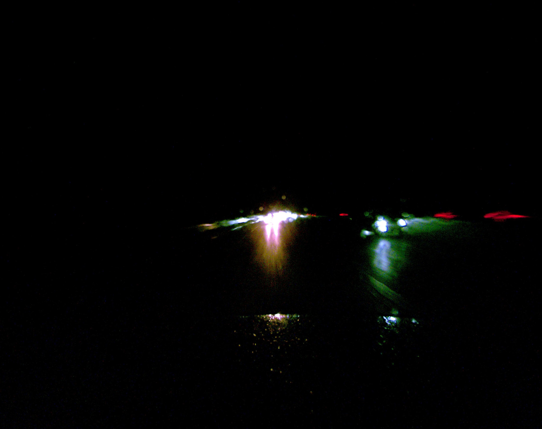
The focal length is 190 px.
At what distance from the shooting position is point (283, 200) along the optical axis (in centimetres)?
328

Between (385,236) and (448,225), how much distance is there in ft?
26.0

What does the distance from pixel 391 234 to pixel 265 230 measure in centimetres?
1163

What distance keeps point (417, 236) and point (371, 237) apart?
2.73 m

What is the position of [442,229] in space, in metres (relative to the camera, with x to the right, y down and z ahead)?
(13.39, 0.99, 14.91)

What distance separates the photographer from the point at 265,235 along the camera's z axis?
15.2 meters

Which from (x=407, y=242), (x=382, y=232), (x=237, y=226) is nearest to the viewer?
(x=407, y=242)

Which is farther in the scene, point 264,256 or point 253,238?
point 253,238

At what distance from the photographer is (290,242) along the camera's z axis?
36.9 feet

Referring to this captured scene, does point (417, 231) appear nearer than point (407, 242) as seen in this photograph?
No

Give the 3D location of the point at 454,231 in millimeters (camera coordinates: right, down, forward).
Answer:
(12658, 1055, 13188)

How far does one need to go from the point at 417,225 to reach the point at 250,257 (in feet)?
61.5

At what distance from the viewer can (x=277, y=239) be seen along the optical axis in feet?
41.0

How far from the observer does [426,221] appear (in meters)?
17.9

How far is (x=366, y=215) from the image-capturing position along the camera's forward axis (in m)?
15.1

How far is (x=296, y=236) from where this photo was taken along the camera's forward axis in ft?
44.8

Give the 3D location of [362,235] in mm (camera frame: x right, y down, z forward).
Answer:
(6241, 1269, 13147)

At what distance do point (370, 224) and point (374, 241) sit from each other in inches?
158

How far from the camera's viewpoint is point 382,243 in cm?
964

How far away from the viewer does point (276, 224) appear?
29416 mm

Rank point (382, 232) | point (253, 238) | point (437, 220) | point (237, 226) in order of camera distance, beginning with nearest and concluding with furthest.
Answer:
point (253, 238), point (382, 232), point (437, 220), point (237, 226)

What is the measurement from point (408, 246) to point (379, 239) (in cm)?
228

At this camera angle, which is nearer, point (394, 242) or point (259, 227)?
point (394, 242)
